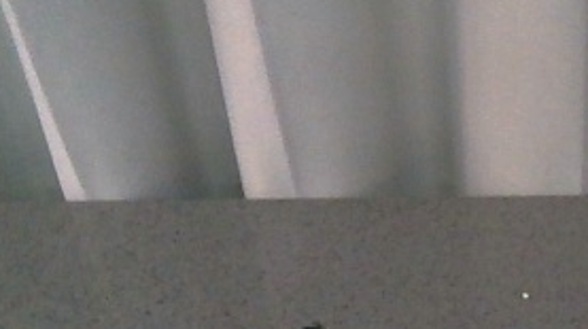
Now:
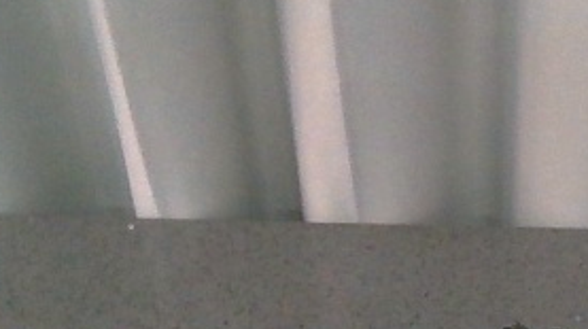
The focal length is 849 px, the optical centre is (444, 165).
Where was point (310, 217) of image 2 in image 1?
[248, 193]
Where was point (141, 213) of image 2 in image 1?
[67, 195]
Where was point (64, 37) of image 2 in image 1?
out of view
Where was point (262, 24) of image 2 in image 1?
out of view
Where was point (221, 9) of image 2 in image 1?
out of view
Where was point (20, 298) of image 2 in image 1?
out of view
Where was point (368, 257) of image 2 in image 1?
[306, 236]
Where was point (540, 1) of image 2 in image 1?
out of view
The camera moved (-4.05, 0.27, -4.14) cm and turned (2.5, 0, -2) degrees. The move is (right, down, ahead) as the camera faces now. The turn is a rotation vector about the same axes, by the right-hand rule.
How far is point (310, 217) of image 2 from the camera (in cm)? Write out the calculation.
Same point in image 1: (248, 193)
Lens distortion: small
Without the rotation = (248, 193) rotated by (-2.5, 0, 2) degrees = (246, 223)
Shift in x = 246 - 310 = -64 px
Pixels from centre = 246 - 444 = -198 px
Depth = (focal length * move right - pixels from centre * move ahead) / shift = (849 * (-4.05) - (-198) * (-4.14)) / (-64) = (-3438.45 - 819.72) / (-64) = -4258.17 / (-64) = 66.5 cm
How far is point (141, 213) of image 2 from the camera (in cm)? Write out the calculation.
Same point in image 1: (67, 195)
Lens distortion: small
Without the rotation = (67, 195) rotated by (-2.5, 0, 2) degrees = (65, 219)
Shift in x = 65 - 141 = -76 px
Pixels from centre = 65 - 444 = -379 px
Depth = (focal length * move right - pixels from centre * move ahead) / shift = (849 * (-4.05) - (-379) * (-4.14)) / (-76) = (-3438.45 - 1569.06) / (-76) = -5007.51 / (-76) = 65.9 cm
